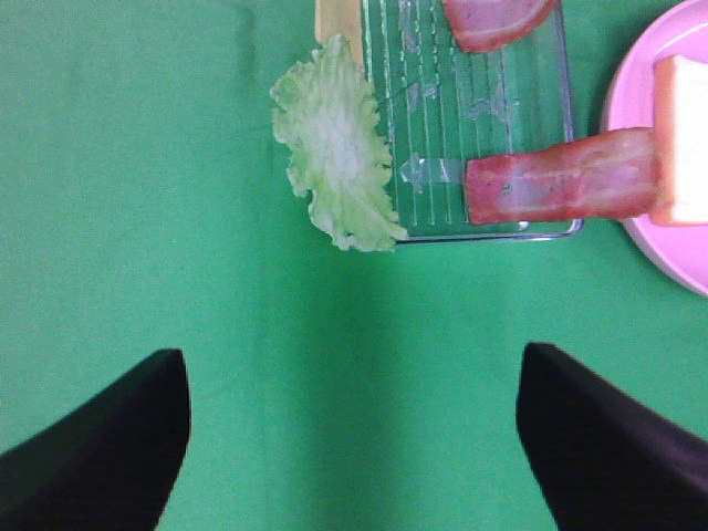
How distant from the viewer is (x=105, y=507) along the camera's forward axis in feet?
0.271

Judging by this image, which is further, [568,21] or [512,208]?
[568,21]

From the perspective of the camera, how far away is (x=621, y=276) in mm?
356

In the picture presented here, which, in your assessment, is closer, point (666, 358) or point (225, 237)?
point (225, 237)

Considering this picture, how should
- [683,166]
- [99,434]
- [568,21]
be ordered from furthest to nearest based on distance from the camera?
[568,21] → [683,166] → [99,434]

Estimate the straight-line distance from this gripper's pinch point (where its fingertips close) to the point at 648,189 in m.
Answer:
0.211

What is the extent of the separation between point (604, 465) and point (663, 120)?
1.080ft

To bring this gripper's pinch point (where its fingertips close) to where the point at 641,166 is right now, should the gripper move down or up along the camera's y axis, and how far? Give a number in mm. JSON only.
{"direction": "up", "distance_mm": 68}

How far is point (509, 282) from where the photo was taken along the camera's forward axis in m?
0.346

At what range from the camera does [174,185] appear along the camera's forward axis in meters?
0.325

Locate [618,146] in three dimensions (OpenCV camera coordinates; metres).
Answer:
(0.134, -0.048, 0.276)

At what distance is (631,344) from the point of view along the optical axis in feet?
1.157

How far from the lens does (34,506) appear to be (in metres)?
0.065

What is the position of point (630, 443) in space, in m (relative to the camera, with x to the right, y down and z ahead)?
(0.040, 0.029, 0.080)

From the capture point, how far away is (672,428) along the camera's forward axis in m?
0.084

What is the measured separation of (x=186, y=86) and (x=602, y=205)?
24.6 cm

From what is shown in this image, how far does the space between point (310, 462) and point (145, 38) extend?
0.271 metres

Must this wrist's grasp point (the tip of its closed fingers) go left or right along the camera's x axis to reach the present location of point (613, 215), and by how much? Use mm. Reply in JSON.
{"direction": "right", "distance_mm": 133}

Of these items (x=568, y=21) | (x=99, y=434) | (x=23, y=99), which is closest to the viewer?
(x=99, y=434)

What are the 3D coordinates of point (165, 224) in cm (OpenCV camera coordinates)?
(-11.0, -1.0, 32.2)

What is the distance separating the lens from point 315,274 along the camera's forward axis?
1.085 ft

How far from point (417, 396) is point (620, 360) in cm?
13.3

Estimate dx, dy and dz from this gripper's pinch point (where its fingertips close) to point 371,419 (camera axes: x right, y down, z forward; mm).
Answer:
(12, 75, 207)

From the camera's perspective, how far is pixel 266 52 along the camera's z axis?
1.117 feet

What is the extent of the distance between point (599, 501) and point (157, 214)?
0.286m

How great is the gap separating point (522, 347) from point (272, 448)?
0.538 feet
